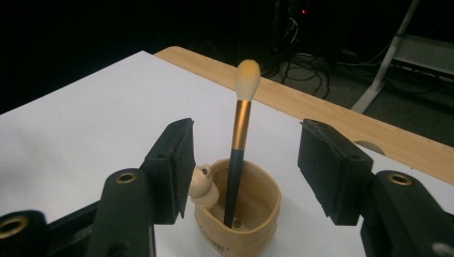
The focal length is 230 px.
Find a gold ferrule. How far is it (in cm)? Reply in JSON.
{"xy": [243, 104], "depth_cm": 21.1}
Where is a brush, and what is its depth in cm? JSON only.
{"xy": [247, 72], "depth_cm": 20.6}
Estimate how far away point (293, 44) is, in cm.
180.2
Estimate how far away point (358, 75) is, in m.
1.690
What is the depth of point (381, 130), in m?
0.374
